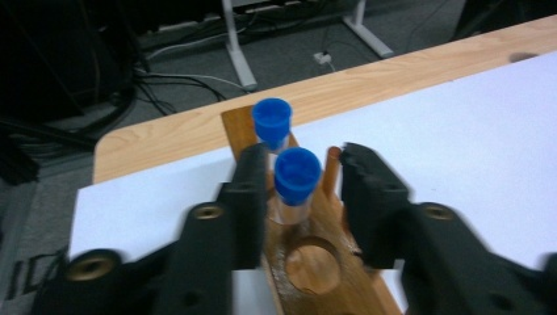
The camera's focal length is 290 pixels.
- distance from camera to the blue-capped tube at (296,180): 8.4 centimetres
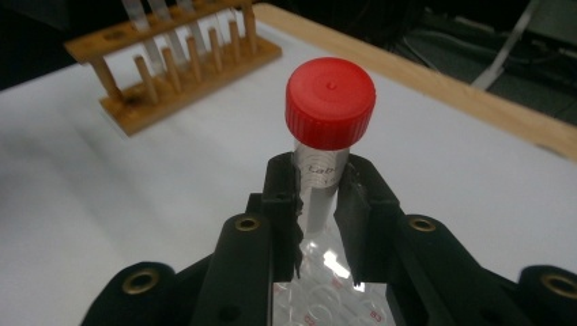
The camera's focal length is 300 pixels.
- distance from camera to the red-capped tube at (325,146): 5.9 centimetres
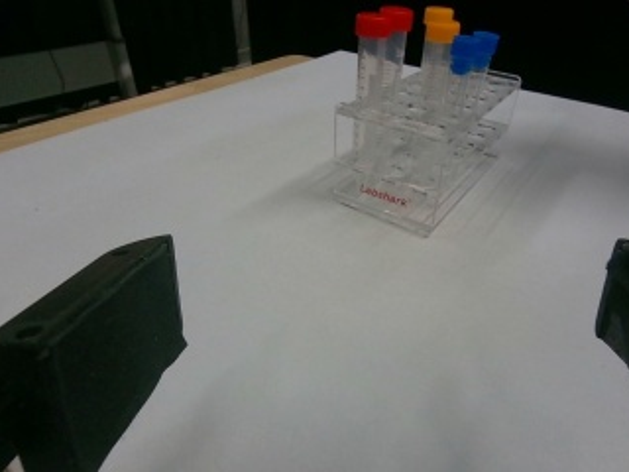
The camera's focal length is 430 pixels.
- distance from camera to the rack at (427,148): 25.6 centimetres
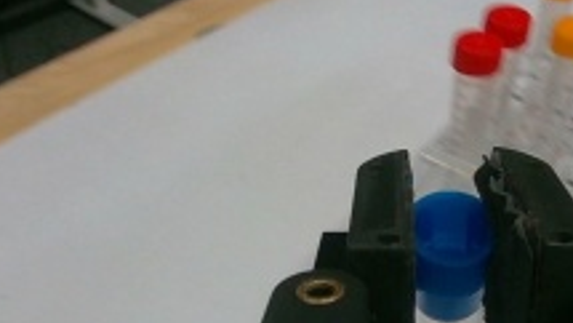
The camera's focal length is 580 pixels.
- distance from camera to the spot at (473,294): 9.1 centimetres
